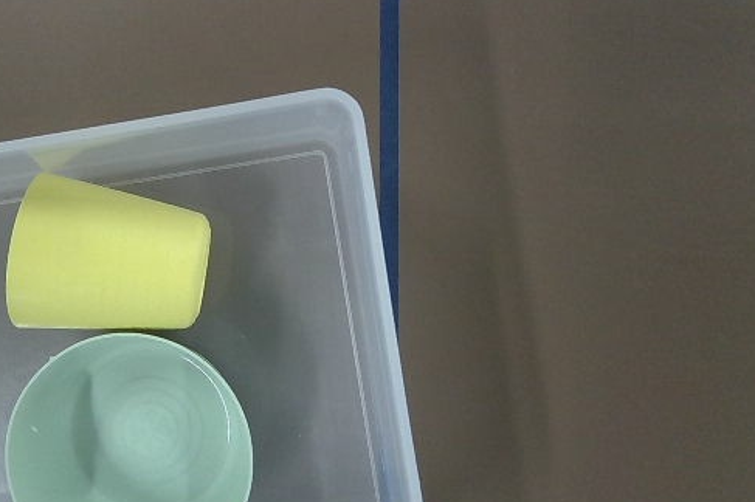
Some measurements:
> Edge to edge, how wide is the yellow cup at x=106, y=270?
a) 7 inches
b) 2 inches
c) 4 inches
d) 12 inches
c
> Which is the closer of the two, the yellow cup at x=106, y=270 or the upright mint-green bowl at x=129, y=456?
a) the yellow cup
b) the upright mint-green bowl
a
